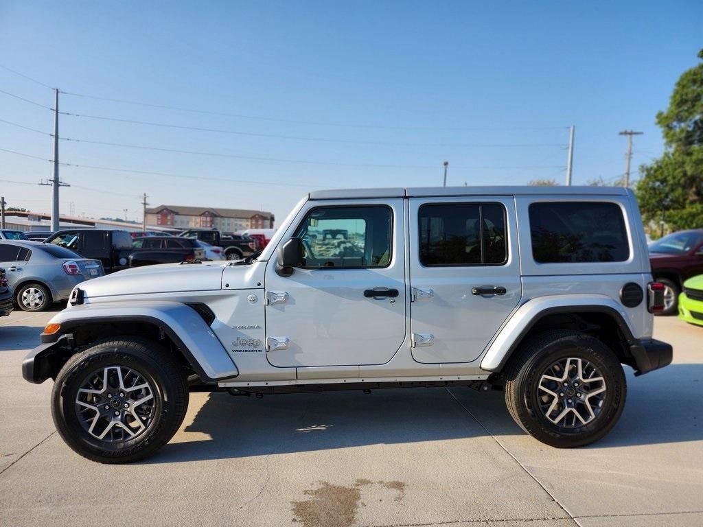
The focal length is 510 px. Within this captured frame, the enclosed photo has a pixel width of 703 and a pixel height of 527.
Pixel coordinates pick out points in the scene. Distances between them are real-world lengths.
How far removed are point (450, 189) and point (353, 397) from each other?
93.2 inches

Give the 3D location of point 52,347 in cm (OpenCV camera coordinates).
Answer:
(-223, 63, 383)

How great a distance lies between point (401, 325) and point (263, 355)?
3.50ft

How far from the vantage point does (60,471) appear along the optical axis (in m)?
3.59

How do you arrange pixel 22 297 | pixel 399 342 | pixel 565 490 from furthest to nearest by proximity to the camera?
pixel 22 297, pixel 399 342, pixel 565 490

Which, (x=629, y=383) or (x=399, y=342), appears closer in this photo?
(x=399, y=342)

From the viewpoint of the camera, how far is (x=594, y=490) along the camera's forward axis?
334cm

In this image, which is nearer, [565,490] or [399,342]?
[565,490]

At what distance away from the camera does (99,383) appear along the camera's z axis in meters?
3.78

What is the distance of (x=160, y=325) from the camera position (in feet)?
12.0

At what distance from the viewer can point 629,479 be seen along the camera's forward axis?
348cm

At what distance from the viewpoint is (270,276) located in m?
3.89

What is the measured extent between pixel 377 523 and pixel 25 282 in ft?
33.3

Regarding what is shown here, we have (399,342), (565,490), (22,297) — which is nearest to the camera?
(565,490)

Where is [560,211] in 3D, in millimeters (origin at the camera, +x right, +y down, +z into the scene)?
(1693, -420, 4160)

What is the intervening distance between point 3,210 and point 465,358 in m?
43.4

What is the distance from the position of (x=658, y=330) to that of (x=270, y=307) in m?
7.66

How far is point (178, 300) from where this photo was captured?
387 cm

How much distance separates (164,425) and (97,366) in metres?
0.64

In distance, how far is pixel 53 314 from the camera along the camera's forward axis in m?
10.1

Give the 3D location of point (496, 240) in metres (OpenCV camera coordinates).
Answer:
(1.15, -0.18, 4.07)

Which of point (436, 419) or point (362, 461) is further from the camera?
point (436, 419)

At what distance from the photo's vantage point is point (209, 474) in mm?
3545
